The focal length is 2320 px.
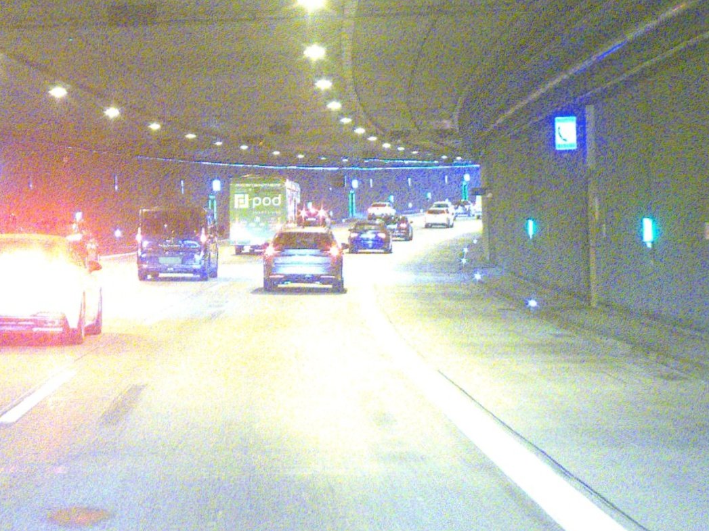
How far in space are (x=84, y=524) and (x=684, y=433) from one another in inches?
266

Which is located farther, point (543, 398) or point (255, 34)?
point (255, 34)

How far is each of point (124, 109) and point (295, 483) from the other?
179 ft

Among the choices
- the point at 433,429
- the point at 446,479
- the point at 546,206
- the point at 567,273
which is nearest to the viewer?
the point at 446,479

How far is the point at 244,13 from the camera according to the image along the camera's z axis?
3959 cm

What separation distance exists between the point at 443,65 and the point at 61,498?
42575 millimetres

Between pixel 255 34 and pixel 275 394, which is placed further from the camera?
pixel 255 34

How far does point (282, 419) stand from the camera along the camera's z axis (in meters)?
18.2

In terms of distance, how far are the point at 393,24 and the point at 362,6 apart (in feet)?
12.0

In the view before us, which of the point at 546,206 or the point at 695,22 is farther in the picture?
the point at 546,206

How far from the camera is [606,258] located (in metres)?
41.3

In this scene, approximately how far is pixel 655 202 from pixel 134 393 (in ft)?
50.8

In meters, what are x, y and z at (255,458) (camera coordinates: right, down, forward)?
(-0.64, 1.25, 15.13)

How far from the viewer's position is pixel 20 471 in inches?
552

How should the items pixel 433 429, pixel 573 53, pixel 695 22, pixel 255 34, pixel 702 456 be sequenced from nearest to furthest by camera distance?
pixel 702 456 < pixel 433 429 < pixel 695 22 < pixel 573 53 < pixel 255 34

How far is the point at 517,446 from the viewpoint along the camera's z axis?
16259mm

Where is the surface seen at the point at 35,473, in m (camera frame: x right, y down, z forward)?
(-1.95, 1.26, 14.10)

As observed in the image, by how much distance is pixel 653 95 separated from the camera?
3453 centimetres

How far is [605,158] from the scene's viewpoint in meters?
39.3

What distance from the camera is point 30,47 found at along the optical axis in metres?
45.9

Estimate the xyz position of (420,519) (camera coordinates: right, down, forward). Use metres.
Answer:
(0.34, 1.33, 12.20)

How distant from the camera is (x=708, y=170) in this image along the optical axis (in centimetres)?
2974

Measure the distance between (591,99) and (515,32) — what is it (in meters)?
3.30
